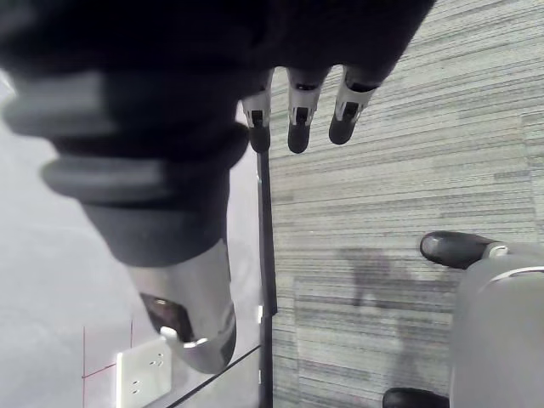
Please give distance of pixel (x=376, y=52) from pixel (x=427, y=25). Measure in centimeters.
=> 80
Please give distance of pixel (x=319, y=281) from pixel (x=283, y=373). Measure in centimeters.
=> 28
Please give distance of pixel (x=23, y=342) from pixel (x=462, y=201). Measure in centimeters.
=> 77
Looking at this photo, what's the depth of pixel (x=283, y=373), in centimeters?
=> 72
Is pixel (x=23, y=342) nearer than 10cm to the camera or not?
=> No.
